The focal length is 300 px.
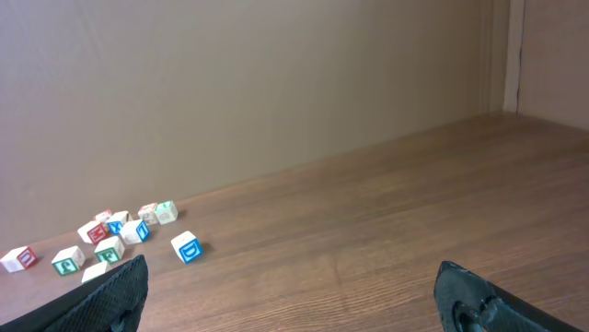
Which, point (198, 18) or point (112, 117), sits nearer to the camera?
point (198, 18)

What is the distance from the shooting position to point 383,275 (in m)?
0.33

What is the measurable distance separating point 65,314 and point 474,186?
1.616ft

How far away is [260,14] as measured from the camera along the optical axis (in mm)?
537

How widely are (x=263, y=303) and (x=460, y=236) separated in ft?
0.81

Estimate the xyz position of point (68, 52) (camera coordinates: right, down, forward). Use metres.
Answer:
(-0.388, -0.196, 0.513)

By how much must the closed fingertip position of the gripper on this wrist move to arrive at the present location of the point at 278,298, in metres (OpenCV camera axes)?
(-0.015, 0.116, 0.244)

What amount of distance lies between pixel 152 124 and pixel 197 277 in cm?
32.5

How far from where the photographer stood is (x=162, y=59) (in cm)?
54.1

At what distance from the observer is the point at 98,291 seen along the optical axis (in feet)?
0.23

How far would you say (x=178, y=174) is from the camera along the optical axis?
0.63m

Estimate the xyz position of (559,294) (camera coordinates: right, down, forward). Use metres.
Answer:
(0.240, 0.116, 0.266)

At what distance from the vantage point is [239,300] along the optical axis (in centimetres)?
34.9

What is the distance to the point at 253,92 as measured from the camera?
1.932 ft

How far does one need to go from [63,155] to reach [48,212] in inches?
5.49

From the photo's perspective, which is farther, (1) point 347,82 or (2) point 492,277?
(1) point 347,82

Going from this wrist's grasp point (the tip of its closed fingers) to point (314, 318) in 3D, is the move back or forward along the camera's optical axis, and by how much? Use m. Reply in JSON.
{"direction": "forward", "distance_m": 0.209}

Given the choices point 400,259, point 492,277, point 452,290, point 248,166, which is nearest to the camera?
point 452,290

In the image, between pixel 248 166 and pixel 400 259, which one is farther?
pixel 248 166

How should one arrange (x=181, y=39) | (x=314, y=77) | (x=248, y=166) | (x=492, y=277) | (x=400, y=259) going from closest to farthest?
(x=492, y=277)
(x=400, y=259)
(x=181, y=39)
(x=314, y=77)
(x=248, y=166)

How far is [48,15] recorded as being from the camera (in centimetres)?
48.9

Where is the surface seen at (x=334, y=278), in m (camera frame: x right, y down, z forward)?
(0.050, 0.131, 0.344)

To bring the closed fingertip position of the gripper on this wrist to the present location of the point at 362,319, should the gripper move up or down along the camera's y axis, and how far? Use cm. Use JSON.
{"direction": "down", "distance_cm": 11.6}

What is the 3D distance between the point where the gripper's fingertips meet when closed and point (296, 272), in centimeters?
29.0

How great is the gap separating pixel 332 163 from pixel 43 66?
557 mm

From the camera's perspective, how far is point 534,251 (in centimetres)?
31.2

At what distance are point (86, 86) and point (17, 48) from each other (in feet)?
0.36
